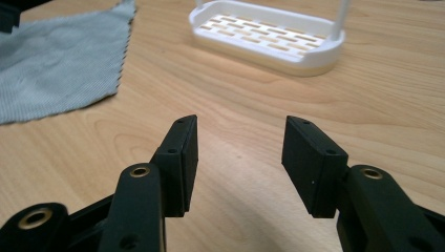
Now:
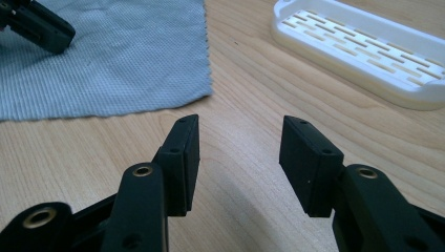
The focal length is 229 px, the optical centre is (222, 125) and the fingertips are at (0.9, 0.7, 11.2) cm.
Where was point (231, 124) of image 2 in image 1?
[157, 117]
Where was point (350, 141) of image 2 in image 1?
[254, 110]
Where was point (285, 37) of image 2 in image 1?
[202, 38]
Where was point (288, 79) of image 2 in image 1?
[206, 72]
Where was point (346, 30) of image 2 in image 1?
[253, 24]
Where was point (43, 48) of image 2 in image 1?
out of view
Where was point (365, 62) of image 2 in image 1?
[266, 46]
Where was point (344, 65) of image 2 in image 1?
[249, 52]
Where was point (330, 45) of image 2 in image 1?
[238, 38]
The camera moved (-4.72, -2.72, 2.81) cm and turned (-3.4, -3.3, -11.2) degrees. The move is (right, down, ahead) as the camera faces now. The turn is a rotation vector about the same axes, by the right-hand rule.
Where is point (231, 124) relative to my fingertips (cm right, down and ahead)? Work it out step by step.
Same point in image 1: (157, 117)
Lens distortion: small
Without the rotation = (157, 117) rotated by (3.4, 3.3, 11.2) degrees = (175, 93)
Shift in x = 175 - 231 = -56 px
Pixels from centre = 175 - 222 = -47 px
Depth = (focal length * move right - pixels from centre * move ahead) / shift = (229 * (-4.72) - (-47) * 2.81) / (-56) = (-1080.88 - (-132.07)) / (-56) = -948.81 / (-56) = 16.9 cm
Right of the camera = (x - centre x) * depth / focal length = (231 - 222) * 16.9 / 229 = 0.7 cm
Down from the camera = (y - centre y) * depth / focal length = (124 - 125) * 16.9 / 229 = -0.1 cm
From the fingertips = (right, down, depth) - fingertips = (0.7, -0.1, 16.9) - (0.9, 0.7, 11.2) = (-0.2, -0.8, 5.7) cm
Between the fingers? no
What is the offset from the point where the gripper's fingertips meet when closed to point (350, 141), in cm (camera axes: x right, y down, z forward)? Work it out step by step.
Same point in image 1: (254, 110)
Lens distortion: small
Without the rotation = (254, 110) rotated by (3.4, 3.3, 11.2) degrees = (271, 104)
Shift in x = 271 - 350 = -79 px
Pixels from centre = 271 - 222 = 49 px
Depth = (focal length * move right - pixels from centre * move ahead) / shift = (229 * (-4.72) - 49 * 2.81) / (-79) = (-1080.88 - 137.69) / (-79) = -1218.57 / (-79) = 15.4 cm
Right of the camera = (x - centre x) * depth / focal length = (350 - 222) * 15.4 / 229 = 8.6 cm
Down from the camera = (y - centre y) * depth / focal length = (141 - 125) * 15.4 / 229 = 1.1 cm
From the fingertips = (right, down, depth) - fingertips = (8.6, 1.1, 15.4) - (0.9, 0.7, 11.2) = (7.7, 0.4, 4.2) cm
Between the fingers? no
